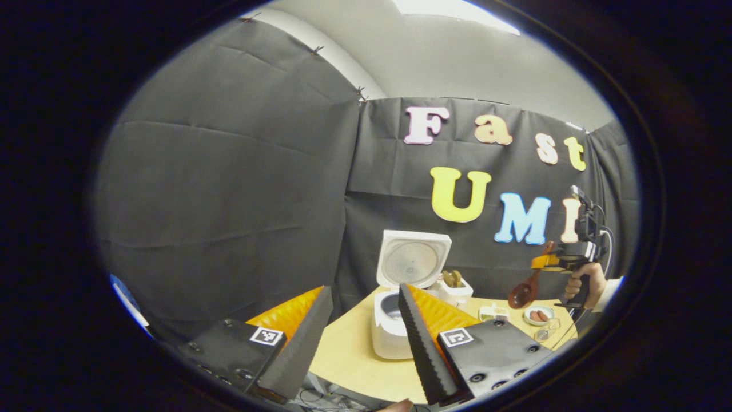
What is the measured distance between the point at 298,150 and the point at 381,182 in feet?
1.881

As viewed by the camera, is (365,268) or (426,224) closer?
(426,224)

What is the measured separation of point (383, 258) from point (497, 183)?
33.30 inches

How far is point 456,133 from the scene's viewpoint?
1.003 m

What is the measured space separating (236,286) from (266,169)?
1.926ft

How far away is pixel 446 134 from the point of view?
103.3 cm

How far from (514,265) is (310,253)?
123.8 centimetres

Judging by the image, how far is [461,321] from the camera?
7.5 centimetres

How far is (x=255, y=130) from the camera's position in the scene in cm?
57.6

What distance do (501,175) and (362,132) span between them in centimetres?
104.0

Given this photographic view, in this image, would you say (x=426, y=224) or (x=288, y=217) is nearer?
(x=288, y=217)

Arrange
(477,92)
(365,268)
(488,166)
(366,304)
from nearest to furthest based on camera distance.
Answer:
(366,304), (488,166), (365,268), (477,92)

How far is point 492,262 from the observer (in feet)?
2.816

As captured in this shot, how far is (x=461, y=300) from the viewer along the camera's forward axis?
60.3 centimetres

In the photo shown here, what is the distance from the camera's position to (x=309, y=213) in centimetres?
95.4

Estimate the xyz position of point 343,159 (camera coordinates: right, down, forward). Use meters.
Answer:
(-0.158, -0.386, 1.184)

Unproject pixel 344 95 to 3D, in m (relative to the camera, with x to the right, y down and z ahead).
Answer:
(-0.161, -0.939, 1.072)

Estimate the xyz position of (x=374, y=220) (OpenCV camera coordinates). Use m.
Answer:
(0.048, 0.075, 1.166)

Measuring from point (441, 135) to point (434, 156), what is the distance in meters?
0.186

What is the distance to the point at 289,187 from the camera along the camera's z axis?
81.0 cm

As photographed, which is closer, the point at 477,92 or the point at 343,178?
the point at 343,178

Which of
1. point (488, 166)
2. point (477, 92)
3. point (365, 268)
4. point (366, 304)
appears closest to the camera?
point (366, 304)

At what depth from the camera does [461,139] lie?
98.8cm
